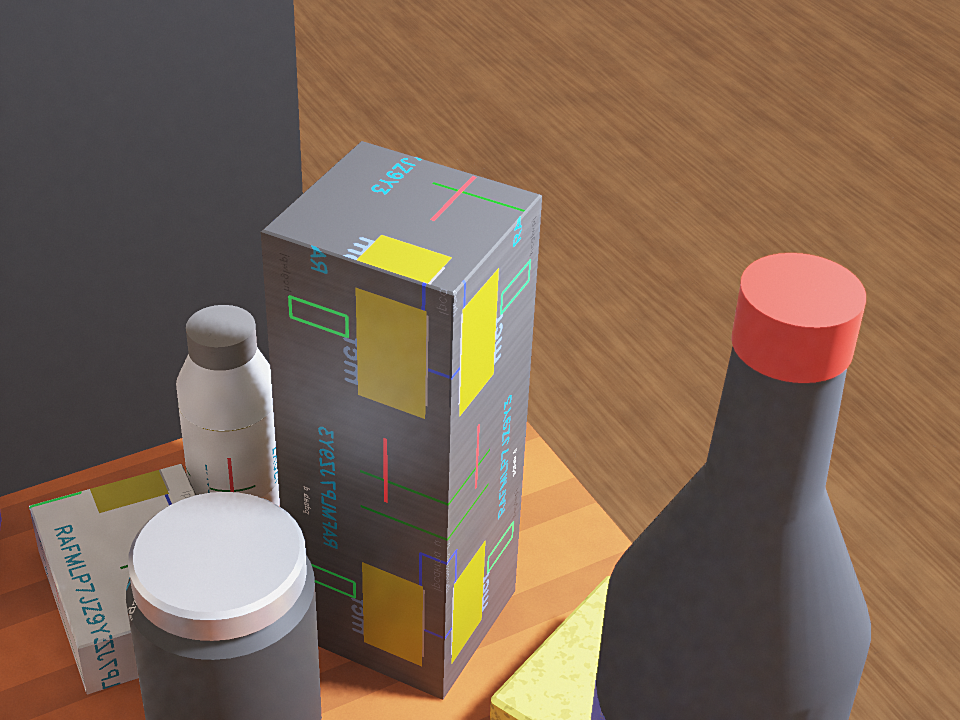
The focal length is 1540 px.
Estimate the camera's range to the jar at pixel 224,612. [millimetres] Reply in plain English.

From the lens, the jar at pixel 224,612 is about 544 mm away.

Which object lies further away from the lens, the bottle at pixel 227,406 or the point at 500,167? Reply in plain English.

Ranking the bottle at pixel 227,406 and the point at 500,167 by depth, the farther comes out as the point at 500,167.

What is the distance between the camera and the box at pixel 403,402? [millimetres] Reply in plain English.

From the lens, the box at pixel 403,402 is about 554 mm away.

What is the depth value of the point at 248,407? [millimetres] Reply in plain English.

The range from the camera to the point at 248,407 is 680 mm.

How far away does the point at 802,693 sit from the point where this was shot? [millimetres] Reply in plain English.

In this image, the depth of the point at 802,693 is roughly 416 mm.

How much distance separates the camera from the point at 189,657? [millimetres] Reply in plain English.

Measured from the camera, the point at 189,657 is 552 mm away.

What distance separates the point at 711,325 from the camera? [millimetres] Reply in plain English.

From the viewpoint of this photo, the point at 711,325 is 2166 mm away.

